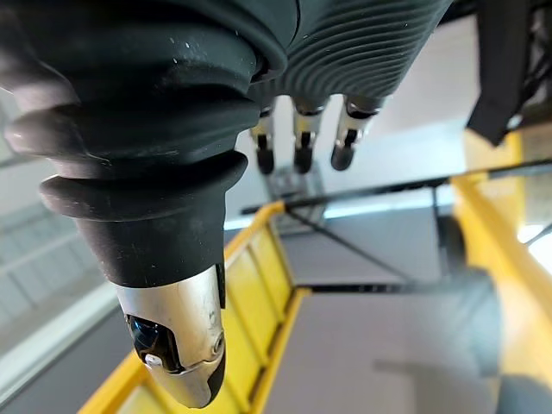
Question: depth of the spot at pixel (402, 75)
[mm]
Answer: 110

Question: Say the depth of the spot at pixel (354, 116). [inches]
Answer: 6.0

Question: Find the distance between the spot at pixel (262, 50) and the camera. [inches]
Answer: 2.7

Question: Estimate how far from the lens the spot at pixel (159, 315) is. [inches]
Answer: 3.2

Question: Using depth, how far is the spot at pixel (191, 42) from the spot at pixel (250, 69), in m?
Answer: 0.022

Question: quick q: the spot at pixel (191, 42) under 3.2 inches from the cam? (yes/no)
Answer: yes

